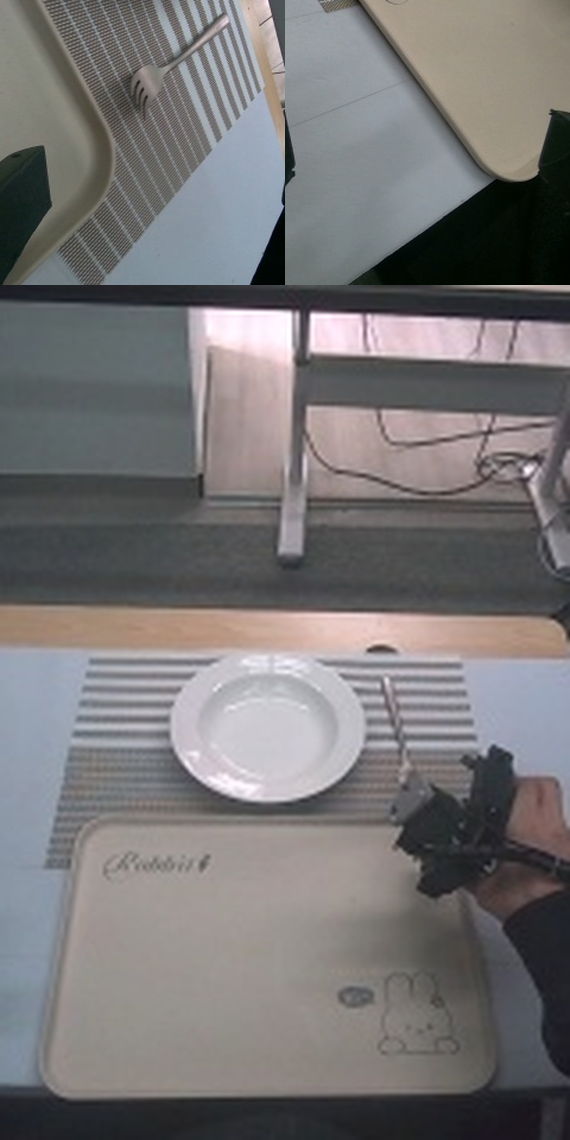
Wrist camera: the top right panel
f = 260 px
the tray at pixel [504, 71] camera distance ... 0.260 metres
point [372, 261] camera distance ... 0.153 metres
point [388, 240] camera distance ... 0.162 metres
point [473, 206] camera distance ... 0.234 metres
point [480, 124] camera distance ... 0.223 metres
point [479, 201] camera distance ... 0.239 metres
